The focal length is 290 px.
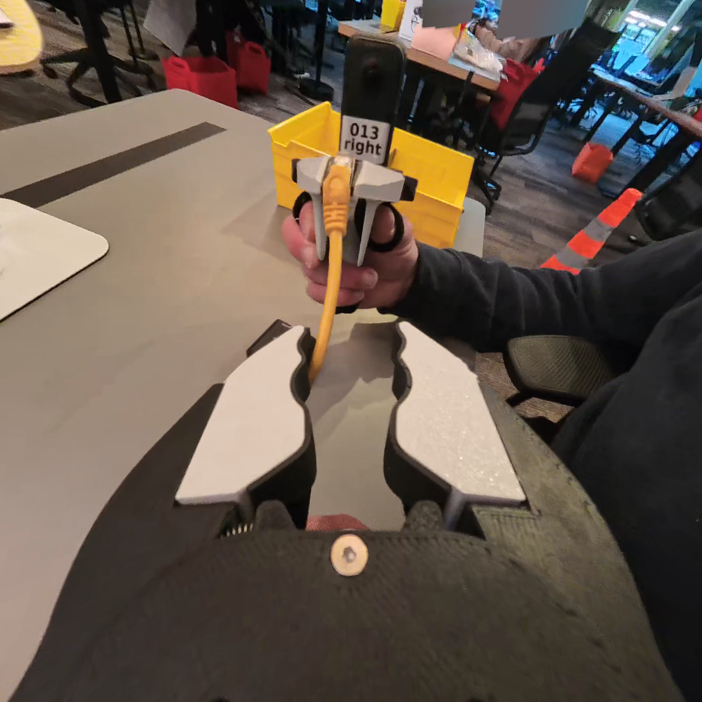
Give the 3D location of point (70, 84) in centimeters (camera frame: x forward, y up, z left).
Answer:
(190.6, 172.3, 181.6)

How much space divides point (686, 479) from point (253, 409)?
0.830 feet

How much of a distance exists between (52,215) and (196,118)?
40.8 centimetres

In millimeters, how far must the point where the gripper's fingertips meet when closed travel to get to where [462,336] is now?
256

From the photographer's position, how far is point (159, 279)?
0.34 metres

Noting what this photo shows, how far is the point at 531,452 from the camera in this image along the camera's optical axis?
70mm

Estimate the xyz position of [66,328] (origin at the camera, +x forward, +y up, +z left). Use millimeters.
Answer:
(278, 21, 268)

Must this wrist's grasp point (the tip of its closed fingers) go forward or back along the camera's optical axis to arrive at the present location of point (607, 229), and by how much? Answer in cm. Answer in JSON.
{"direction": "forward", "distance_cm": 92.5}

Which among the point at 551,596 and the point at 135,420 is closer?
the point at 551,596

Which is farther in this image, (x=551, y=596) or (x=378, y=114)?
(x=378, y=114)

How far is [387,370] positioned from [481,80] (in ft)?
5.33

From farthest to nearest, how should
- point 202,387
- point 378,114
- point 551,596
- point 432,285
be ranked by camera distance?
point 432,285 > point 202,387 > point 378,114 > point 551,596

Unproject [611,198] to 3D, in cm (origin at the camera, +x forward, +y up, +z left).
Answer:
(327.1, 169.1, -288.9)

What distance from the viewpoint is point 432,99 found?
2.28 meters

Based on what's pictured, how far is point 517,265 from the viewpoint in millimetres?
1965

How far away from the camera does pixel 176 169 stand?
48.1cm

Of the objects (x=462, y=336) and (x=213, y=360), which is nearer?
(x=213, y=360)

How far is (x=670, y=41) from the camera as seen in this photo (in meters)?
4.22

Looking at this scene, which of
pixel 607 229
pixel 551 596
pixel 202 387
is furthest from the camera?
pixel 607 229

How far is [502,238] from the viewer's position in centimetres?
215.0

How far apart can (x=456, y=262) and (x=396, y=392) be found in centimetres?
24.2

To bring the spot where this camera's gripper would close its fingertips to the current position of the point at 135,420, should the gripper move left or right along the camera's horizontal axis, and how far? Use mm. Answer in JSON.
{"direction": "left", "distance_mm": 179}

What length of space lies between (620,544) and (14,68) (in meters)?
0.58

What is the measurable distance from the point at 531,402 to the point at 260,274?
4.103 feet

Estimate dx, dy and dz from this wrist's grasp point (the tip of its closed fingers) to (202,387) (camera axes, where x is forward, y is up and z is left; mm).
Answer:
(131, -44, 139)

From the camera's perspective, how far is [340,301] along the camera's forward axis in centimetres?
25.3

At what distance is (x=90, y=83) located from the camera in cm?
215.2
